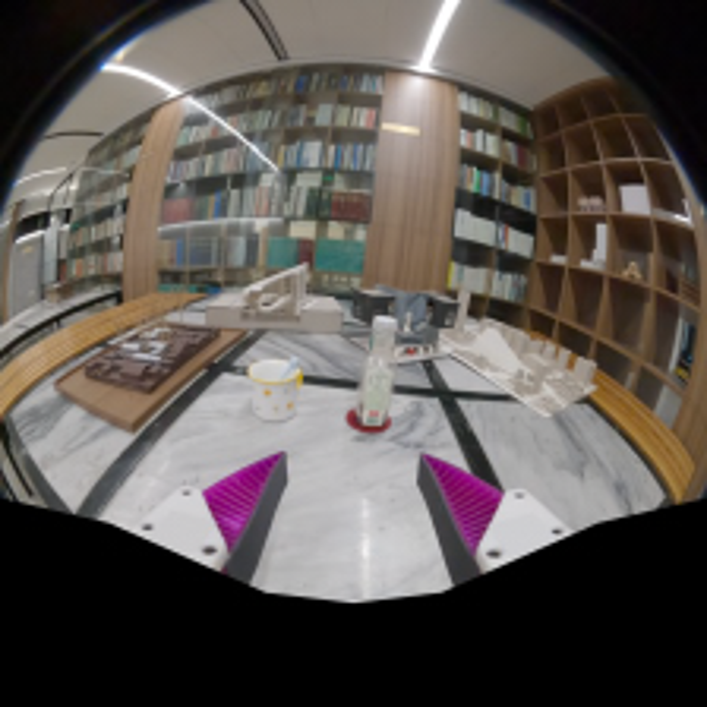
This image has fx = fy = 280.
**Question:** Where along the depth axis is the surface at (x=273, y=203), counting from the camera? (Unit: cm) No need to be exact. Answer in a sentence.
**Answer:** Measured from the camera, the surface at (x=273, y=203) is 217cm away.

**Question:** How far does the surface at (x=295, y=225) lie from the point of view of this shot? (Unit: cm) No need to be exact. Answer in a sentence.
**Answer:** Relative to the camera, the surface at (x=295, y=225) sits at a depth of 225cm.

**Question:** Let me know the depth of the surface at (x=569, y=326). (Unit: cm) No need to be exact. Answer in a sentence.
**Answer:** The range from the camera to the surface at (x=569, y=326) is 196cm.

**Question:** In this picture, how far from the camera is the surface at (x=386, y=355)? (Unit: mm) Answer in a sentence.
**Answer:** The camera is separated from the surface at (x=386, y=355) by 469mm.

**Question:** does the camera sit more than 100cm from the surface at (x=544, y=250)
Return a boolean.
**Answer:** True

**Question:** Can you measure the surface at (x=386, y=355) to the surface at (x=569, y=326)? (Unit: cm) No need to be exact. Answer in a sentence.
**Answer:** The direct distance between the surface at (x=386, y=355) and the surface at (x=569, y=326) works out to 247cm.

